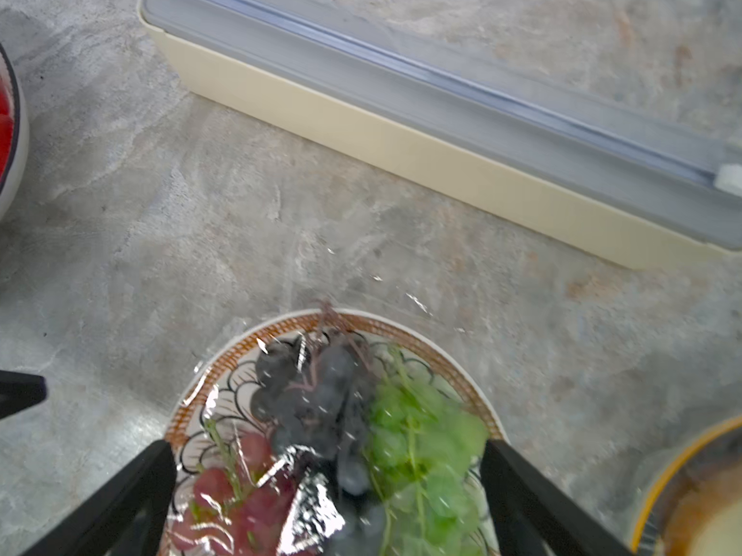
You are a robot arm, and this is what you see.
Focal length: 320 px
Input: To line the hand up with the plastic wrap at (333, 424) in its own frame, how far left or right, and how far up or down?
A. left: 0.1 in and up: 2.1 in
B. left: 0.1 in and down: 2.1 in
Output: B.
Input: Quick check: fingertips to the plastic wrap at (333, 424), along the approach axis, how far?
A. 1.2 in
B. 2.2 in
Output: B.
